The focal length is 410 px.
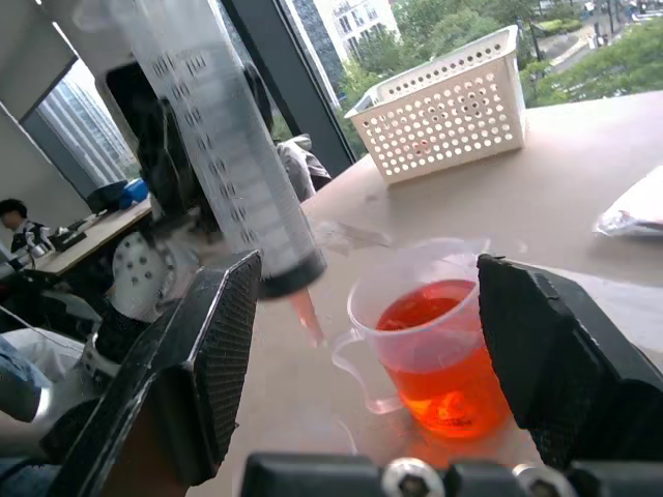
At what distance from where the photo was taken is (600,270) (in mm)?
316

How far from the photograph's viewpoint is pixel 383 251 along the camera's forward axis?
514 millimetres

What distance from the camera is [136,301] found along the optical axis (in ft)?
0.96

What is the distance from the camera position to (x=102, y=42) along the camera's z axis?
0.20m

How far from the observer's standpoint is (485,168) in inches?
22.36

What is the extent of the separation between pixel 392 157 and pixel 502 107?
164mm

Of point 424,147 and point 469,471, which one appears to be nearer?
point 469,471

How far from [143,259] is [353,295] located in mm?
150

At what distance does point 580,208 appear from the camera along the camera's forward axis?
391mm

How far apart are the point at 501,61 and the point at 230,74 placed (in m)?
0.42

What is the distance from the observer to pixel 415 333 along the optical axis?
0.752 ft

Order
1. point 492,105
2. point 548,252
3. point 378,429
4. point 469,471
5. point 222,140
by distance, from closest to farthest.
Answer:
point 469,471 < point 222,140 < point 378,429 < point 548,252 < point 492,105

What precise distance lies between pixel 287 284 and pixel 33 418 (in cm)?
25.6

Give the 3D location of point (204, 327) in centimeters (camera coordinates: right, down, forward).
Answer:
(-1.9, 1.3, 6.6)

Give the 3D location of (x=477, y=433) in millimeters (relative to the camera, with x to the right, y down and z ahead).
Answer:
(95, 116, 252)

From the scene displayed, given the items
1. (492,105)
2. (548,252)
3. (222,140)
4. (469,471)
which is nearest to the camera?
(469,471)

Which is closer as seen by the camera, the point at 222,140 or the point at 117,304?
the point at 222,140

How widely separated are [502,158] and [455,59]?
16.6 cm

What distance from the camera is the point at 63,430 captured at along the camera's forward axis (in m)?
0.31

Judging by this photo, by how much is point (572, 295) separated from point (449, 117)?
51.8 centimetres

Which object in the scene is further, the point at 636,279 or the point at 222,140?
the point at 636,279

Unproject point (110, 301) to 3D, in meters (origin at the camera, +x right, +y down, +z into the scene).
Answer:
(-0.158, 0.041, 0.301)

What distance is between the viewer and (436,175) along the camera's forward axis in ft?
2.07
